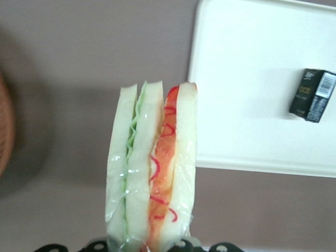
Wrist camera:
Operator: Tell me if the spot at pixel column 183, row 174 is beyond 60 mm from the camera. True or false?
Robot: True.
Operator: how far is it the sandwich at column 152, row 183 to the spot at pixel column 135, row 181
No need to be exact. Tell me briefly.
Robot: Roughly 8 mm.
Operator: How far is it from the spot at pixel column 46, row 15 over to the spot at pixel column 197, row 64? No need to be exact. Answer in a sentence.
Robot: They're about 220 mm apart.
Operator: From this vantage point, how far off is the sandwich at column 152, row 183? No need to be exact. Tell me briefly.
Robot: About 119 mm.
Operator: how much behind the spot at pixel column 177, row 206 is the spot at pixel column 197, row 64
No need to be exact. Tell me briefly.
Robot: 265 mm.
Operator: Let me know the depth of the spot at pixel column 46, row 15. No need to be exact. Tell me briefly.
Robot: Roughly 362 mm from the viewpoint.
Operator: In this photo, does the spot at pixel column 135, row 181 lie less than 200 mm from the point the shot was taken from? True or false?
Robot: True.
